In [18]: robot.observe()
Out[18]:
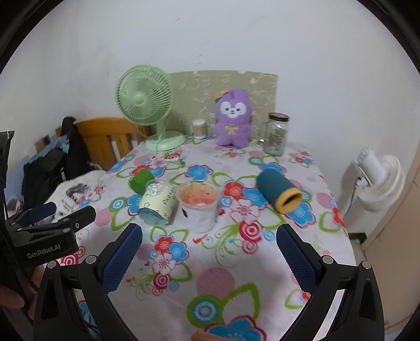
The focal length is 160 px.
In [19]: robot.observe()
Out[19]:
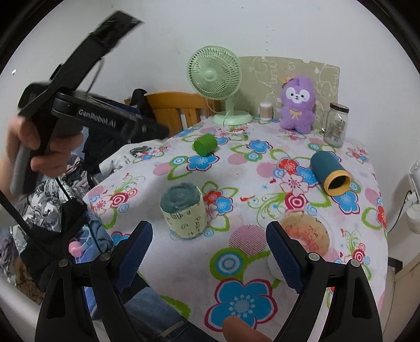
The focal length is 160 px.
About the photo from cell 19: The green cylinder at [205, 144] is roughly 6.9 cm across.
